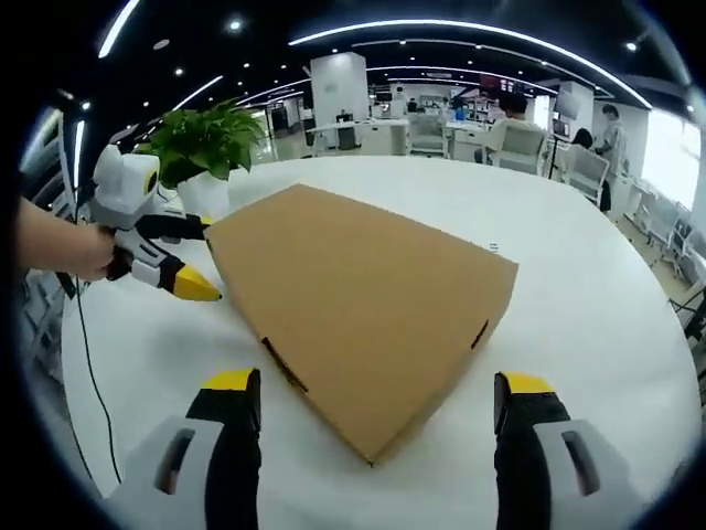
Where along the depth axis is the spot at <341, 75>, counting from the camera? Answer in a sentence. Looking through the camera, the spot at <341, 75> is about 3803 millimeters away.
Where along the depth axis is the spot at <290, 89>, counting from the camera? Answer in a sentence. Looking through the camera, the spot at <290, 89> is about 4296 millimeters away.
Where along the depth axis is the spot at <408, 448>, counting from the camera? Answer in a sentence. Looking through the camera, the spot at <408, 448> is about 130 millimeters away.
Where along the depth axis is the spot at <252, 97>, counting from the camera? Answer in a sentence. Looking through the camera, the spot at <252, 97> is about 4331 millimeters away.
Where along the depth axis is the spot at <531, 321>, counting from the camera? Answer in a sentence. Looking through the camera, the spot at <531, 321> is about 206 millimeters away.
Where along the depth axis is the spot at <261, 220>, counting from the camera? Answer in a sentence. Looking through the camera, the spot at <261, 220> is about 216 millimeters away.
